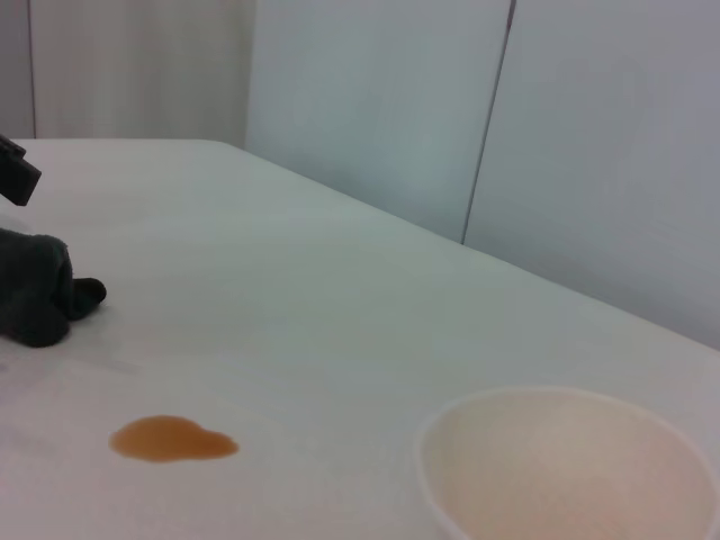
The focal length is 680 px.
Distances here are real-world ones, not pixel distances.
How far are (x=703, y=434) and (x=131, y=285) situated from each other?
12.85 inches

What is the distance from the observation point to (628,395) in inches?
14.52

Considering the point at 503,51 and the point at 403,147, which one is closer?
the point at 503,51

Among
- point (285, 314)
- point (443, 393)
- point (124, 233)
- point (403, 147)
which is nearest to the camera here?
point (443, 393)

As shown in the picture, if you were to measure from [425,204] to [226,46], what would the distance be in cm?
53.0

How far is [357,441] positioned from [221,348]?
0.101 meters

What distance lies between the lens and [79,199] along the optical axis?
55.9cm

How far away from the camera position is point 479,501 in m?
0.268

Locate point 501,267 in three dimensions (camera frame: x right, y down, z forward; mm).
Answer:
(106, -4, 540)

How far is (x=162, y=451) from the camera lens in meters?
0.270

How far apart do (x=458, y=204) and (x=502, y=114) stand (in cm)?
9.0

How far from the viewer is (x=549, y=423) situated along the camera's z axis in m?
0.329

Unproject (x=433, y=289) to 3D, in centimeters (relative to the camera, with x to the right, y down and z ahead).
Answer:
(4.6, 1.2, 47.8)

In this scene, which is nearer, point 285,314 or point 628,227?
point 285,314

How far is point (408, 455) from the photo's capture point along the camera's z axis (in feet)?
0.950

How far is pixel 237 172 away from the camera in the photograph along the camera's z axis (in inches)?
28.11

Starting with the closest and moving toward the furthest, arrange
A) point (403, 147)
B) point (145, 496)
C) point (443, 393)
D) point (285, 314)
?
point (145, 496) → point (443, 393) → point (285, 314) → point (403, 147)

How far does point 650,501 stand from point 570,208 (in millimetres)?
295

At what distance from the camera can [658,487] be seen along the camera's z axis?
293 mm

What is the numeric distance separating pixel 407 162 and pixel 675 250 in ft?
0.877

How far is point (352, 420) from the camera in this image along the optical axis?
12.12 inches

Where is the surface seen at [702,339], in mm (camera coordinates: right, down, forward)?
(231, 46, 475)

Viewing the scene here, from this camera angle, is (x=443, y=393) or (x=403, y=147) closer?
(x=443, y=393)
